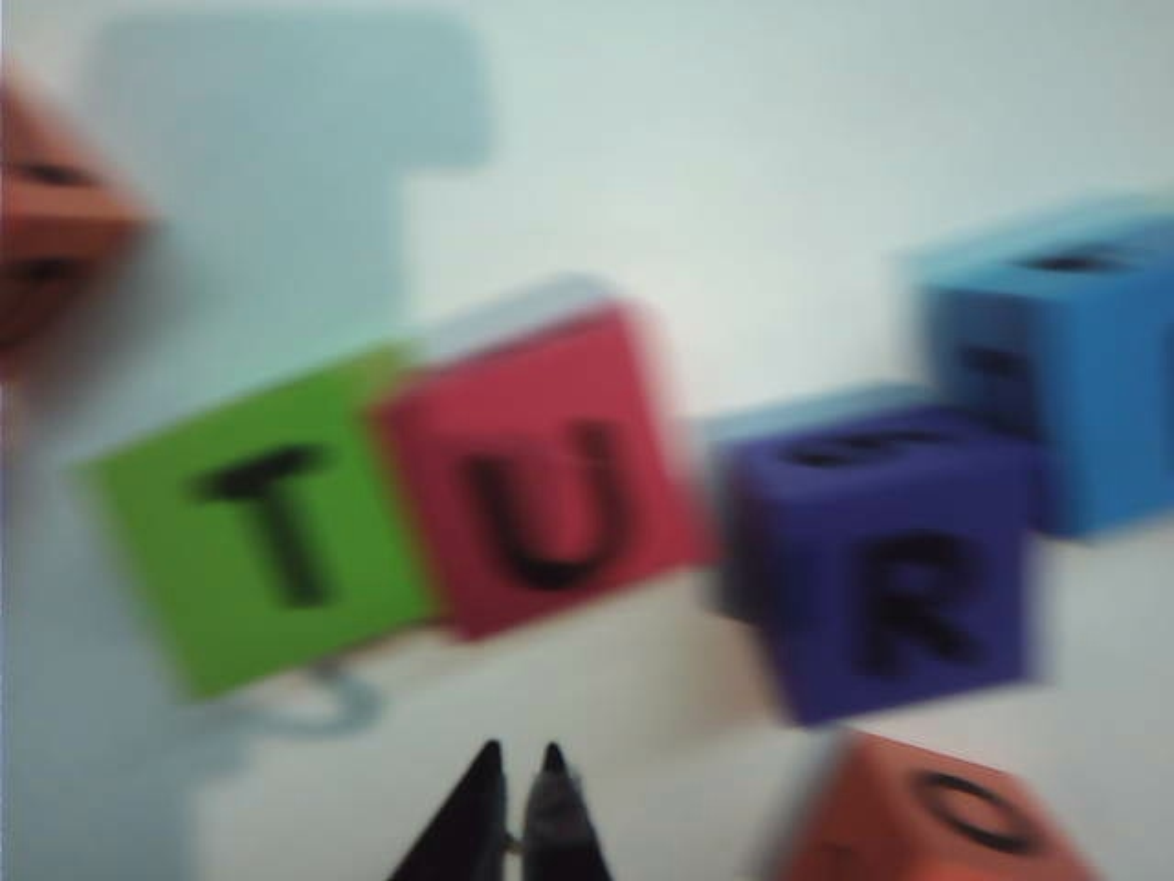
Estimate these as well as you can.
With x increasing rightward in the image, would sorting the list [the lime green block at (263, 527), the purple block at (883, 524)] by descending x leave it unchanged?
No.
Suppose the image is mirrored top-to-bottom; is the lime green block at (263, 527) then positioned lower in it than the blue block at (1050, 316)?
No.
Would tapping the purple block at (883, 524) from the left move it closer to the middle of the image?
No.
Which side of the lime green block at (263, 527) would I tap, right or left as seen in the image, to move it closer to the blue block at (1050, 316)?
Left.
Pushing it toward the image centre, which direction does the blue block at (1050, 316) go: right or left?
Left.
